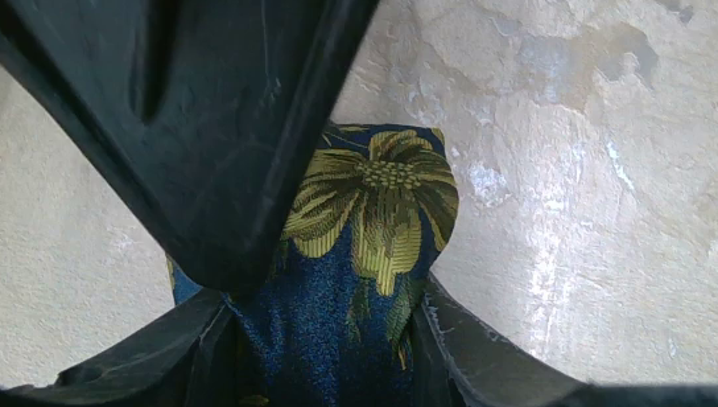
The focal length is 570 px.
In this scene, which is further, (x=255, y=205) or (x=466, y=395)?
(x=255, y=205)

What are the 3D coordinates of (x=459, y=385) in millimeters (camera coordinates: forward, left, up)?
(68, -12, -21)

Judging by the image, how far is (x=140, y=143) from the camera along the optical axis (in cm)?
8.0

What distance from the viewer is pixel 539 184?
0.178 meters

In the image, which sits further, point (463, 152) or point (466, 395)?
point (463, 152)

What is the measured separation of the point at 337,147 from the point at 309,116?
0.053 metres

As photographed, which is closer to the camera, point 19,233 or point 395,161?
point 395,161

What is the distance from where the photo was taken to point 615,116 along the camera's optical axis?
18.3 centimetres

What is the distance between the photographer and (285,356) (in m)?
0.104

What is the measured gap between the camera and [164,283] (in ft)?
0.559

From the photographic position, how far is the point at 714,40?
0.189m

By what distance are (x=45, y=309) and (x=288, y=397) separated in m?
0.100

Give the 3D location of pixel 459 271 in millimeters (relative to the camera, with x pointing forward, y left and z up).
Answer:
(173, -30, -20)

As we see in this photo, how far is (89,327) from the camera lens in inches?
6.61

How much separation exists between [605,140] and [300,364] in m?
0.128

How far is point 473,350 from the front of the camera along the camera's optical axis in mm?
85

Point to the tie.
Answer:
[370, 220]
